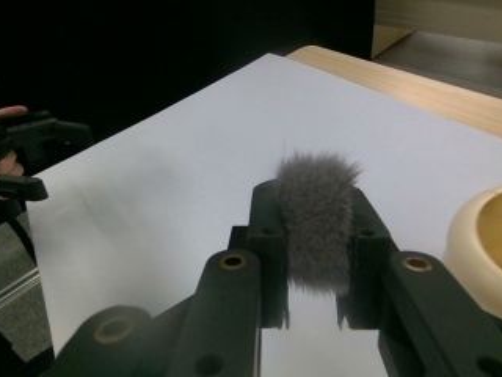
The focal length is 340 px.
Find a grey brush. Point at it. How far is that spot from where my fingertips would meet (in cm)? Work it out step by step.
Where the fingertips would meet: pixel (301, 207), depth: about 11.2 cm
Grey brush: pixel (317, 176), depth: about 8.8 cm
Forward = object depth - fingertip depth = 8.8 - 11.2 = -2.4 cm
Right of the fingertips: about 0.2 cm
Down from the fingertips: about -0.9 cm
Total distance = sqrt(forward^2 + right^2 + down^2) = sqrt((-2.4)^2 + 0.2^2 + (-0.9)^2) = 2.6 cm
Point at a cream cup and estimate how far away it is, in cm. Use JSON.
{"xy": [499, 222], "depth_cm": 23.7}
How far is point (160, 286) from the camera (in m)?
0.339
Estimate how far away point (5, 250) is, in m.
1.517
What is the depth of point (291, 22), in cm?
112.0
